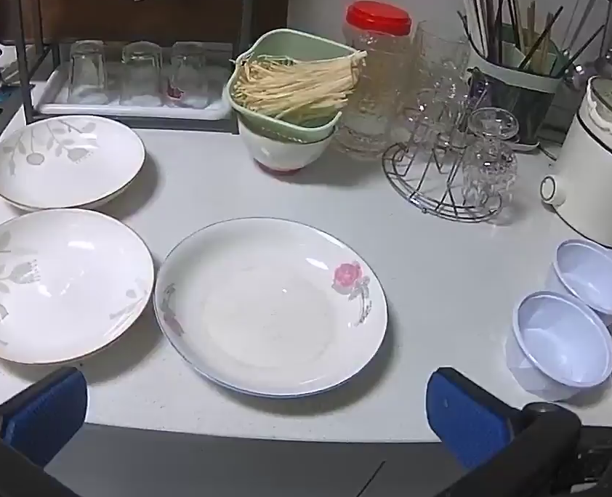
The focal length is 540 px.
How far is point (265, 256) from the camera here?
20.48 inches

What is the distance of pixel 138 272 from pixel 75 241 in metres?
0.079

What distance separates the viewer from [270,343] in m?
0.457

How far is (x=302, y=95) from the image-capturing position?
22.59 inches

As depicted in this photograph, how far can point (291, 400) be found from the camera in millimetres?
426

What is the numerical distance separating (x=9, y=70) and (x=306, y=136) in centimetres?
49.0

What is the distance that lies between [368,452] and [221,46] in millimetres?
597

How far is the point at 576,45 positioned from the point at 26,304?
0.867 meters

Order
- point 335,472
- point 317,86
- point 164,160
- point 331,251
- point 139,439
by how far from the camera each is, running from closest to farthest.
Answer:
point 139,439 < point 335,472 < point 331,251 < point 317,86 < point 164,160

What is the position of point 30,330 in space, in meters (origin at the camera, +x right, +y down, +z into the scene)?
(-0.232, 0.071, 0.417)

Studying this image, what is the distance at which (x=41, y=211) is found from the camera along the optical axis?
478 millimetres

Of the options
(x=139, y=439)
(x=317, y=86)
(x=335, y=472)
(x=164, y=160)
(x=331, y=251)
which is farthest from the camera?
(x=164, y=160)

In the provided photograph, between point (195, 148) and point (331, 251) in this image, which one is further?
point (195, 148)

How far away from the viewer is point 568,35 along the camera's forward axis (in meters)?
0.774

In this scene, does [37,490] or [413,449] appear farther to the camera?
[413,449]

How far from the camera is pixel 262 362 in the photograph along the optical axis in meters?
0.440

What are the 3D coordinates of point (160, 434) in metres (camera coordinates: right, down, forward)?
(-0.108, 0.141, 0.384)

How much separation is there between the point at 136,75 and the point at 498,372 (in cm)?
57.8

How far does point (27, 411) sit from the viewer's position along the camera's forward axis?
100 mm

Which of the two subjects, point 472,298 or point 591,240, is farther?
point 591,240

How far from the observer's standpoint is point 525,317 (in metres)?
0.513

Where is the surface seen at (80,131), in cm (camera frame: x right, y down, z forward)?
(-27.3, -14.3, 61.3)

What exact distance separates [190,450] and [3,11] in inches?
24.98
